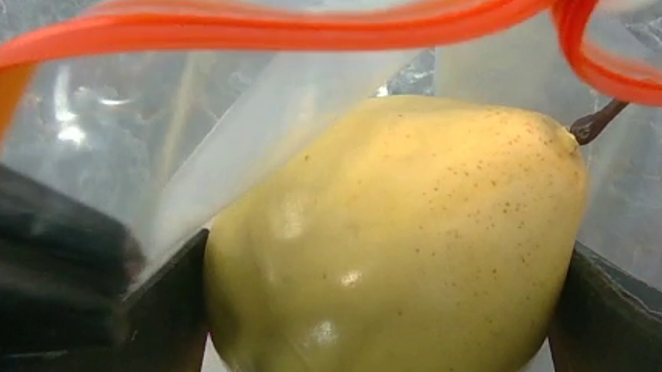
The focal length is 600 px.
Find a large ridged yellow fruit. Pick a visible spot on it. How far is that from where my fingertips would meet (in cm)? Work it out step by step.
Where the fingertips would meet: pixel (378, 239), depth ≈ 14.9 cm
Large ridged yellow fruit: pixel (383, 276), depth ≈ 10.0 cm
Ahead = object depth - fingertip depth = 10.0 - 14.9 = -4.9 cm
Right of the fingertips ≈ 0.1 cm
Down from the fingertips ≈ 0.1 cm
Straight-line distance = √(ahead² + right² + down²) = √((-4.9)² + 0.1² + 0.1²) = 4.9 cm
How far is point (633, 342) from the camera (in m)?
0.094
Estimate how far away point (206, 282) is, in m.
0.126
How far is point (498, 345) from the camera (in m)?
0.107
